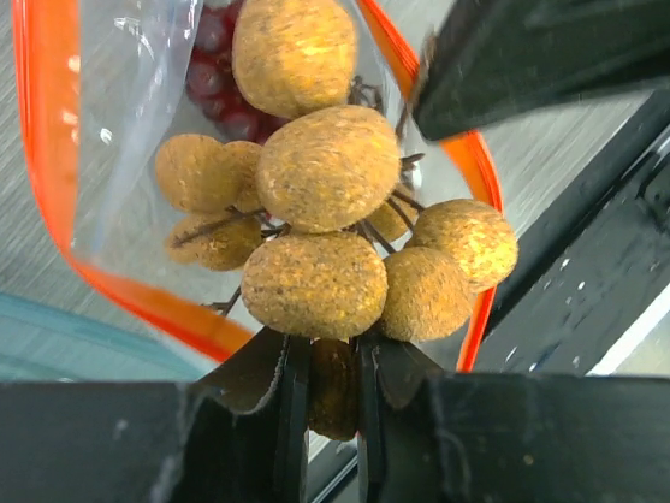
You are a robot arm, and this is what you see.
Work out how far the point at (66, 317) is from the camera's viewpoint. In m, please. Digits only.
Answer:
0.344
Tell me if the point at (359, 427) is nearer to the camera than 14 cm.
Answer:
Yes.
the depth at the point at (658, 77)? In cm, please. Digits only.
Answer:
10.4
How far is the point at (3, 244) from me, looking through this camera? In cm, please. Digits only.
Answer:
32.7
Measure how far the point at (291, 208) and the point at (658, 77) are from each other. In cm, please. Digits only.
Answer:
8.9
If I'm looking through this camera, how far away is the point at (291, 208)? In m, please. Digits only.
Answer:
0.089
